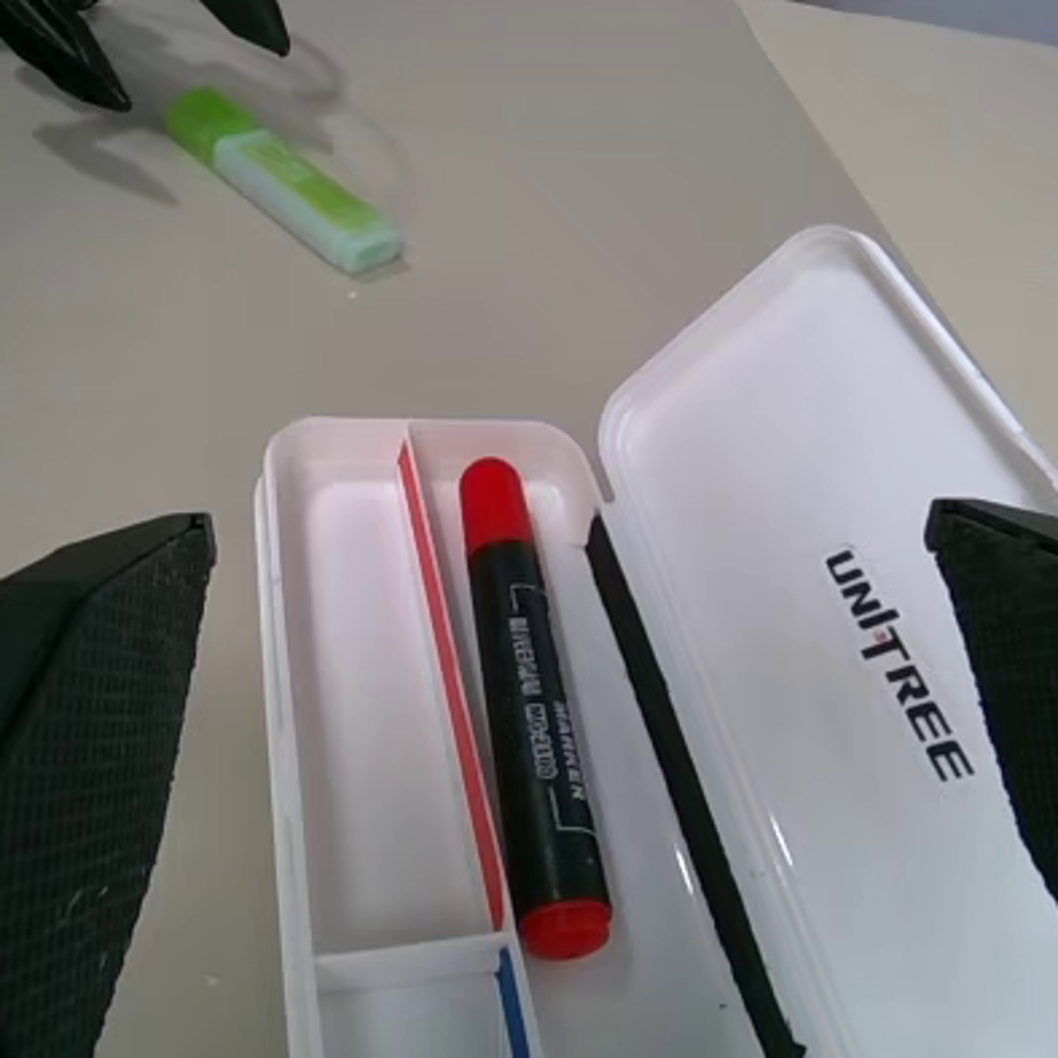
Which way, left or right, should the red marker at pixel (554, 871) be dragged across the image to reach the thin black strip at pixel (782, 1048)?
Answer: Right
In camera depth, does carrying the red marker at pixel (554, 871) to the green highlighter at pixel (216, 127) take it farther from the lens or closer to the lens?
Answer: Farther
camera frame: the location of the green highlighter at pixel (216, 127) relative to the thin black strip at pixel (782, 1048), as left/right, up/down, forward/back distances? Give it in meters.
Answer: Left: 0.155 metres, then up: 0.232 metres, then forward: 0.192 metres
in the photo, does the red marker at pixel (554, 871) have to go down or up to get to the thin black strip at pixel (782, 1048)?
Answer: Down
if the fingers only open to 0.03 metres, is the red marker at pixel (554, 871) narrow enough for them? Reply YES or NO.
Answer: YES
